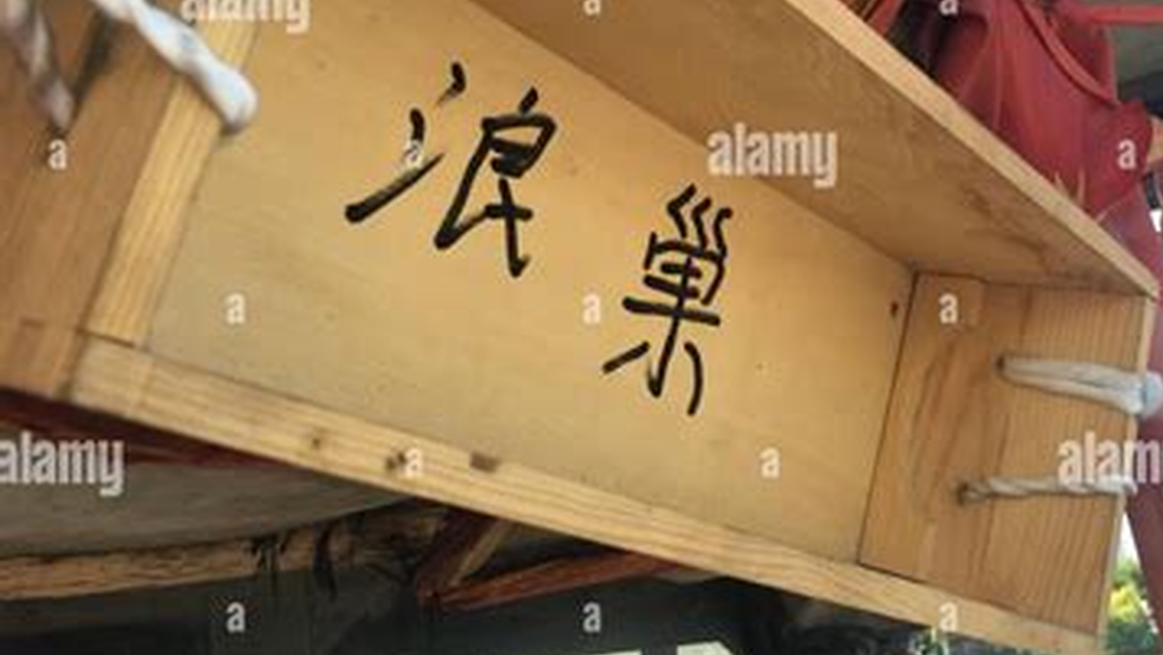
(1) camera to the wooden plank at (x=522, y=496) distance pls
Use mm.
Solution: approximately 692 millimetres
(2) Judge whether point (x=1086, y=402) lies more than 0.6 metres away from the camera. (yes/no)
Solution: yes
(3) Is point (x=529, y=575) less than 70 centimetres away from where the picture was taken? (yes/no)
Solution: no
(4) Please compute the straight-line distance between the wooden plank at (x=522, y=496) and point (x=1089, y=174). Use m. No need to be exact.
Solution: approximately 0.38 metres
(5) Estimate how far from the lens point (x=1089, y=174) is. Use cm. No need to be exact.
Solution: approximately 97 centimetres
